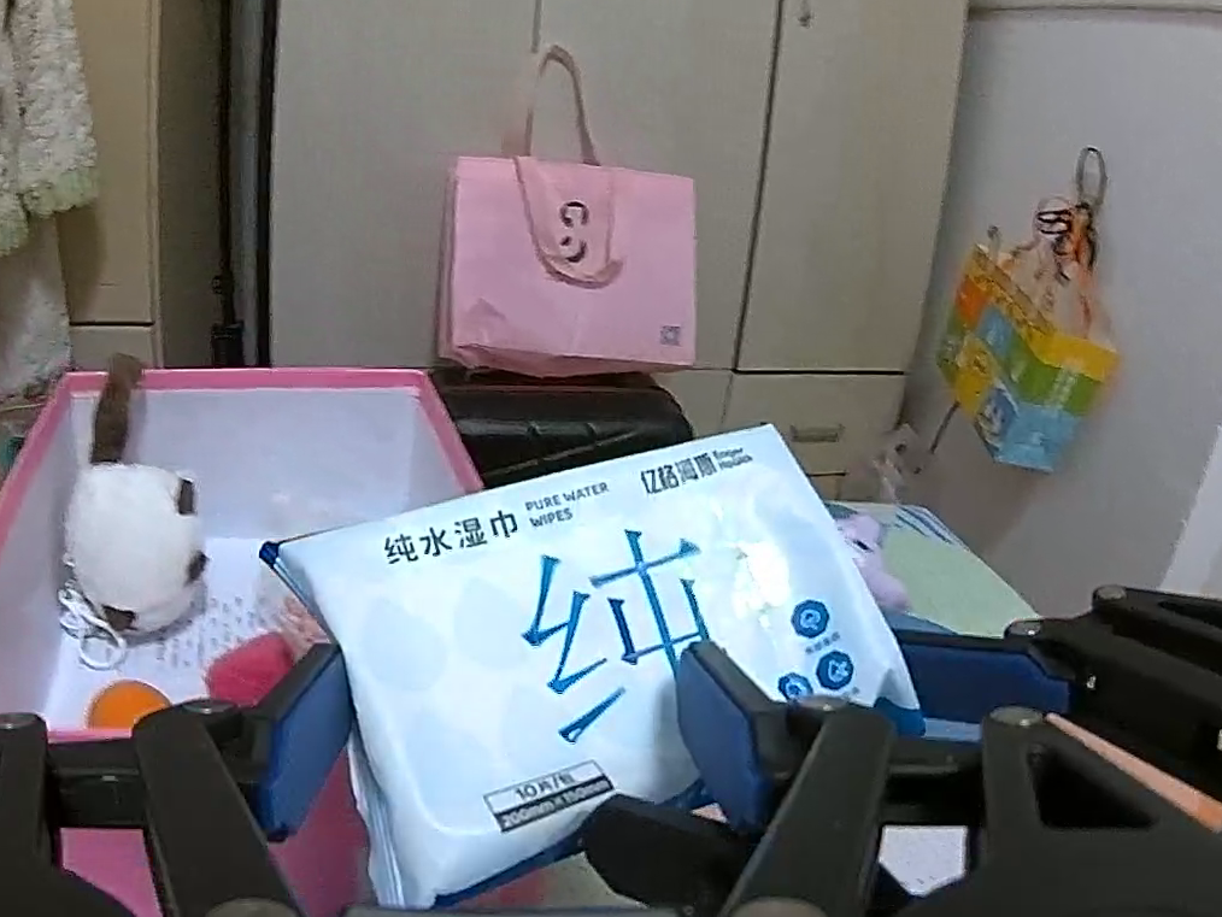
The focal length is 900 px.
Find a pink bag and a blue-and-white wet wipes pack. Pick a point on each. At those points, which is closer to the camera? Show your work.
Pink bag: at (563, 266), depth ~ 110.3 cm
Blue-and-white wet wipes pack: at (510, 632), depth ~ 16.1 cm
Comparison: 16.1 < 110.3
Closer to the camera: blue-and-white wet wipes pack
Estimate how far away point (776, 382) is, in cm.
137.6
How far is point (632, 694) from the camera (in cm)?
15.9
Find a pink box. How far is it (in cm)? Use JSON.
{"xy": [289, 452], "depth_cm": 49.7}
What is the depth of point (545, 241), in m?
1.100
